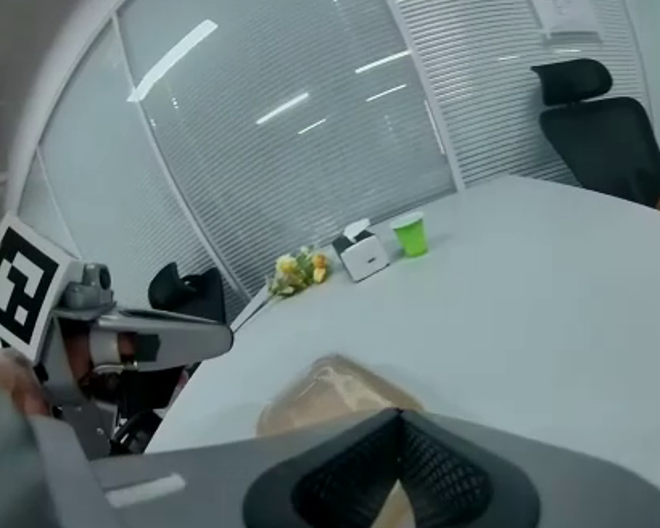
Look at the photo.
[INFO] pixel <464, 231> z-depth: 46.9 centimeters
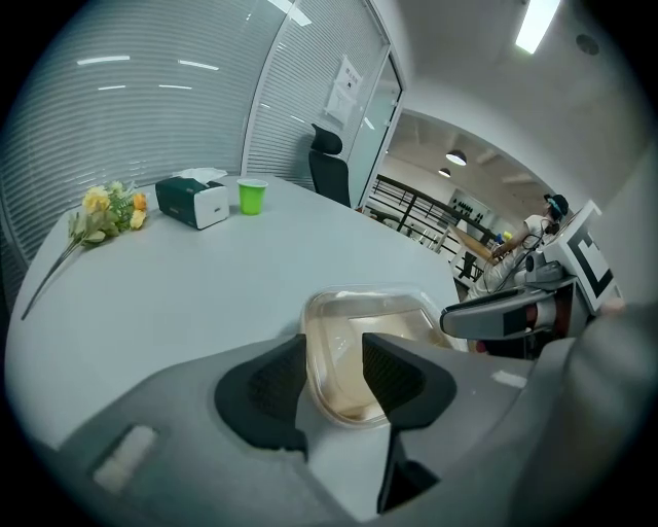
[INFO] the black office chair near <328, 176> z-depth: 92.0 centimeters
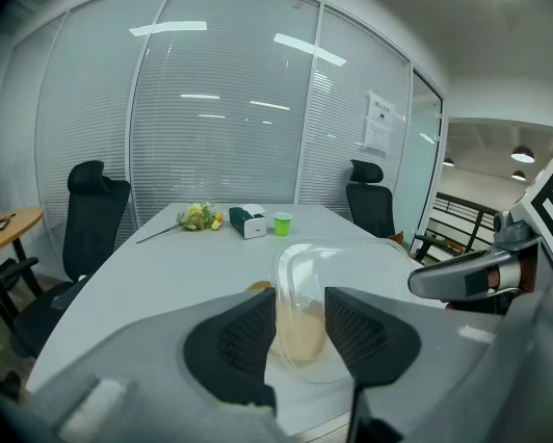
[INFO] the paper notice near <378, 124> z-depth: 102.3 centimeters
